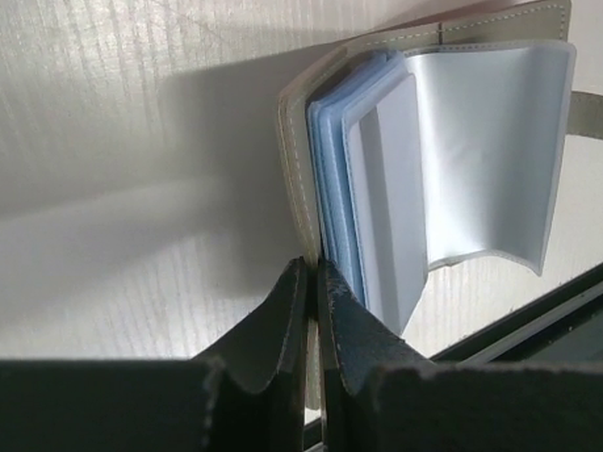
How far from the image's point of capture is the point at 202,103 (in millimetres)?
149

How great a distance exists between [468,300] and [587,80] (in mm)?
124

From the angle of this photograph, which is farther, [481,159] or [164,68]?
[481,159]

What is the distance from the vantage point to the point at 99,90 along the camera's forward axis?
0.436 feet

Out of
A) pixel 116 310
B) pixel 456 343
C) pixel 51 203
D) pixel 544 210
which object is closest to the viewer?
pixel 51 203

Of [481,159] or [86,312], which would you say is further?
[481,159]

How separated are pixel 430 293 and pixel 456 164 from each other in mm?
72

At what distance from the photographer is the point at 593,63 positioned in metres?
0.245

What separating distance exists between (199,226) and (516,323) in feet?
0.694

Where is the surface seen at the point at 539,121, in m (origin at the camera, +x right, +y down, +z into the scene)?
(0.081, -0.036, 0.172)

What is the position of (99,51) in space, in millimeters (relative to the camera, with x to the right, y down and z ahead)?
(-51, -44, 130)

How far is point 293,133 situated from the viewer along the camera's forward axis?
0.413 feet

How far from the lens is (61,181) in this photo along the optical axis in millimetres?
136

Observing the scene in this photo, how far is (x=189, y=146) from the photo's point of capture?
15.1cm

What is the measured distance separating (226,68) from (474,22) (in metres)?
0.089

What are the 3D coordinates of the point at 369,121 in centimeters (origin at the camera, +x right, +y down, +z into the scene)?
(1.8, -2.8, 13.5)

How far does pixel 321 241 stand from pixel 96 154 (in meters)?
0.065

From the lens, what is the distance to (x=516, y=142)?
18.0cm

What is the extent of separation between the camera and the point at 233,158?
0.525ft

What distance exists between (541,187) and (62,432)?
18.3 centimetres

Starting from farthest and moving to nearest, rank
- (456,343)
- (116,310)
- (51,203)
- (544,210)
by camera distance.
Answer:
1. (456,343)
2. (544,210)
3. (116,310)
4. (51,203)

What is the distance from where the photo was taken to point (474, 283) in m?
0.254

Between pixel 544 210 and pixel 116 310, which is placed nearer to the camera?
pixel 116 310
